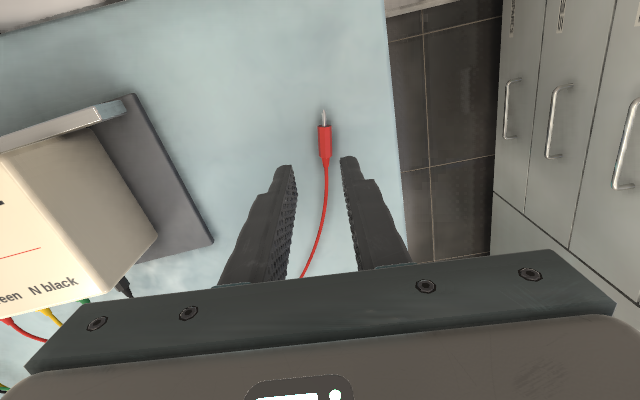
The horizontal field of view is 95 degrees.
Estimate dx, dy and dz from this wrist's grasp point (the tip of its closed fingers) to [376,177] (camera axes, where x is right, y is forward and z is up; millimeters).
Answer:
(56, 82, 6)

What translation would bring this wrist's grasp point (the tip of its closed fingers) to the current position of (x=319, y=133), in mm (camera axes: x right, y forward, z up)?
(1, 53, 42)

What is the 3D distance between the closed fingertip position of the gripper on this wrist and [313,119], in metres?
0.080

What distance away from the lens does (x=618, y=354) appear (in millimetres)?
50

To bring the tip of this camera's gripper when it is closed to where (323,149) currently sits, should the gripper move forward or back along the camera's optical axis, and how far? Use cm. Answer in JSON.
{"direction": "forward", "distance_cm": 5.8}

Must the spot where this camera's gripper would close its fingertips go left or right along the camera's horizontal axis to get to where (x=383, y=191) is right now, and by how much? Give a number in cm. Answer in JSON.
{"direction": "right", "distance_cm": 6.5}

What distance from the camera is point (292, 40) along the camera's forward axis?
23.8 cm

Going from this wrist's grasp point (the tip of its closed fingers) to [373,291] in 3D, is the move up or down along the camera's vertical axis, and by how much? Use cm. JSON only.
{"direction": "down", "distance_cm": 3.8}

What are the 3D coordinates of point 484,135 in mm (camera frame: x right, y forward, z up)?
(598, 1077, 234)

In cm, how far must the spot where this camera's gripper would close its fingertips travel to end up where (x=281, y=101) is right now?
9.2

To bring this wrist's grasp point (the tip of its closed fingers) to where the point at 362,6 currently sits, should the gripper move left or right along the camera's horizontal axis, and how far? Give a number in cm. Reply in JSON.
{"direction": "right", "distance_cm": 3.4}

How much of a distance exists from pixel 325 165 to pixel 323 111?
4.9 cm

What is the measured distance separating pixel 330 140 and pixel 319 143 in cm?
1.0

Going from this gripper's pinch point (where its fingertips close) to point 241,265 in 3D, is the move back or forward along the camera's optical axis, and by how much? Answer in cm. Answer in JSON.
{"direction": "back", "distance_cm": 10.1}

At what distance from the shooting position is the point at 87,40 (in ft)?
0.781

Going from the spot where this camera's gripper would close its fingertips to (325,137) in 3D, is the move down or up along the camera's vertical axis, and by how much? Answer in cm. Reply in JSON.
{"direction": "up", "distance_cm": 3.9}

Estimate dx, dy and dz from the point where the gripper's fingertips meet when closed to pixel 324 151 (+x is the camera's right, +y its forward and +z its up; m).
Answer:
(0.005, 0.058, 0.027)

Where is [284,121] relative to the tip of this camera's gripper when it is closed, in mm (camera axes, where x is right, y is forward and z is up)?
(-31, 59, 54)

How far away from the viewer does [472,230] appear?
1.256 m
